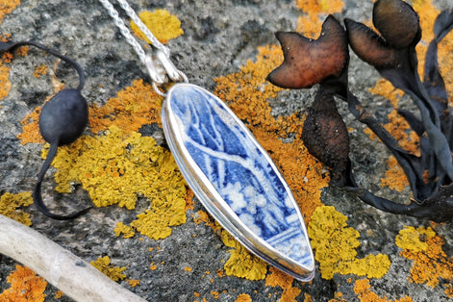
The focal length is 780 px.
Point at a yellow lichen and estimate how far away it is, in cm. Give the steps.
Position in the image: (126, 177)
Edge pixels: (61, 147), (185, 207)
Apparent size = √((185 − 61)² + (207 − 147)²) = 138 px
Real size ≈ 2.3 cm
Distance from the camera = focal length × real size / apparent size = 780 × 2.3 / 138 = 13.0 cm
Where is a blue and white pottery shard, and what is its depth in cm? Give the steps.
Position in the image: (237, 179)
Edge pixels: (171, 87), (310, 279)
Apparent size = √((310 − 171)² + (279 − 87)²) = 237 px
Real size ≈ 3.9 cm
Distance from the camera = focal length × real size / apparent size = 780 × 3.9 / 237 = 12.8 cm
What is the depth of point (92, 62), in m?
0.14
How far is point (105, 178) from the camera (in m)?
0.13
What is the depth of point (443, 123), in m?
0.13
